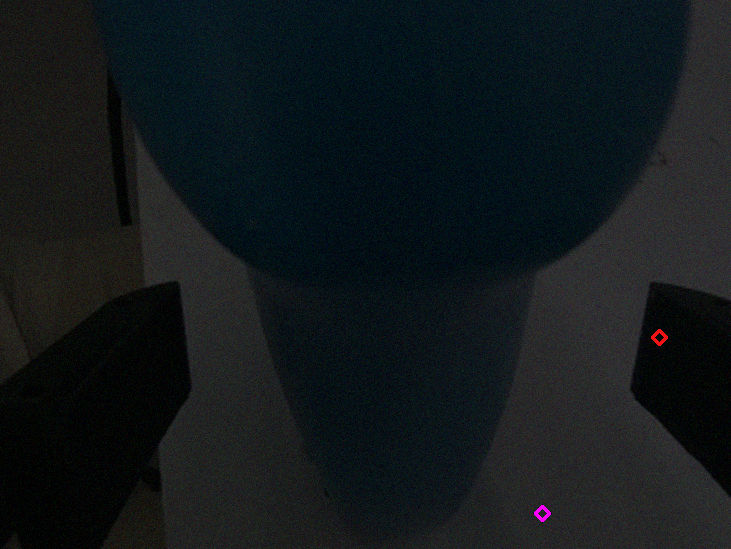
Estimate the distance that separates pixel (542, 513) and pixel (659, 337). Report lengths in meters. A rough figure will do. Straight line: 0.10 meters.
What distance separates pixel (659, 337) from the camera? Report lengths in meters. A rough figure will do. I'd estimate 0.09 meters.
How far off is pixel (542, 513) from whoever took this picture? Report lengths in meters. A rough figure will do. Its depth is about 0.16 meters.
